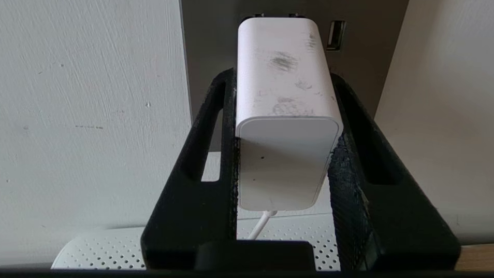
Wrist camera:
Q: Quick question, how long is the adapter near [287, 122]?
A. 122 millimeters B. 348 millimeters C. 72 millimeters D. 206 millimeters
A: C
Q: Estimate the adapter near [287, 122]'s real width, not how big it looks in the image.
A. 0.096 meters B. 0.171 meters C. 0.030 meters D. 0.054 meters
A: C
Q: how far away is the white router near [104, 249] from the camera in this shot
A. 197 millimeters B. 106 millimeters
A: A
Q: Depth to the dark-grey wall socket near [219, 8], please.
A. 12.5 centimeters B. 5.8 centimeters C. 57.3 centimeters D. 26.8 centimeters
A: A
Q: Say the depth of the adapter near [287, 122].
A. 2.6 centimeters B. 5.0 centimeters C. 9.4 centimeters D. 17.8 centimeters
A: C
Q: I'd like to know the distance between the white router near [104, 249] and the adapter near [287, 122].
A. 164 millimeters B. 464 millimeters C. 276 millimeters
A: A
